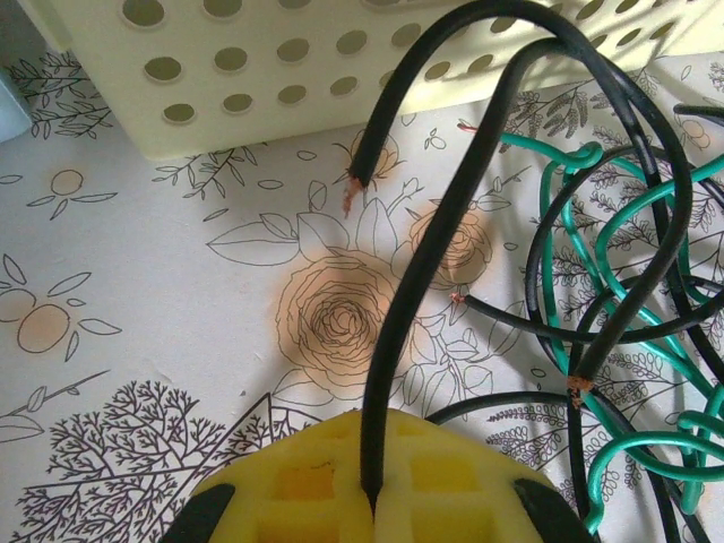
Using depth, how far is the spot at [516, 303] from the spot at [32, 46], in centimeters?
17.1

Quick one: the spot at [32, 46] or the yellow-green basket wall near [339, 68], which is farther out from the camera?
spot at [32, 46]

How much farther off is the spot at [430, 183] than the spot at [63, 284], in centimeters?
3.0

Let me know the depth of the spot at [292, 174]. [centimeters]
13.8

Please tell me the depth of the spot at [516, 303] as seen from the camera. [centimeters]
13.6

distance from camera to the spot at [2, 364], in centimeters?
10.7

Tell me the distance from the viewpoint to the spot at [295, 351]. [centimeters]
12.0

